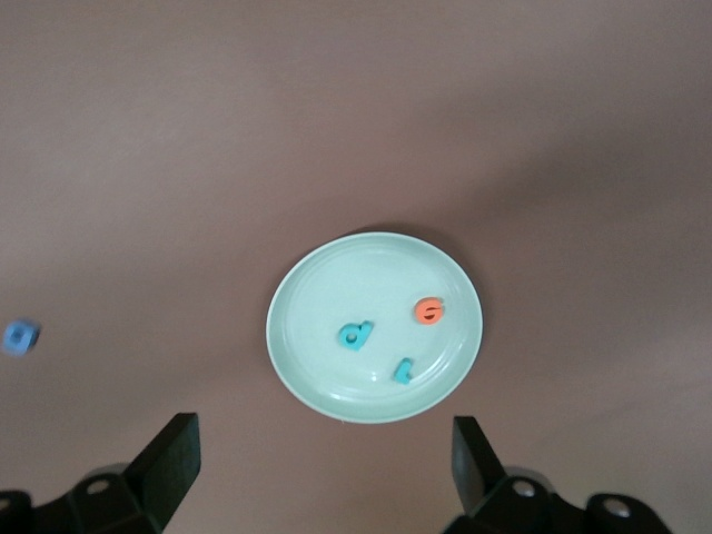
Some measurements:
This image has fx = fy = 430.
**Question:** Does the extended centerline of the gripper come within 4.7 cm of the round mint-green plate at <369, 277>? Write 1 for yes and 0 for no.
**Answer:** 1

